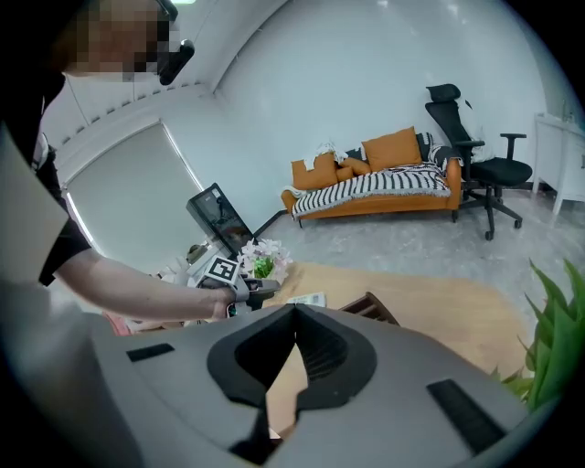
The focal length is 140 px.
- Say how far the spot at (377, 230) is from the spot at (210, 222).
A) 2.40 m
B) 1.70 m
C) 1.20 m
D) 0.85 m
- B) 1.70 m
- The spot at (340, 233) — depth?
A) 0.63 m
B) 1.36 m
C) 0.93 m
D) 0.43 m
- B) 1.36 m
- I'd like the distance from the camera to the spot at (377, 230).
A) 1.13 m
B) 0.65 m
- A) 1.13 m
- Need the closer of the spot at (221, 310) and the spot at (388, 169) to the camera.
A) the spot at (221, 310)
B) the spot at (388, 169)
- A) the spot at (221, 310)
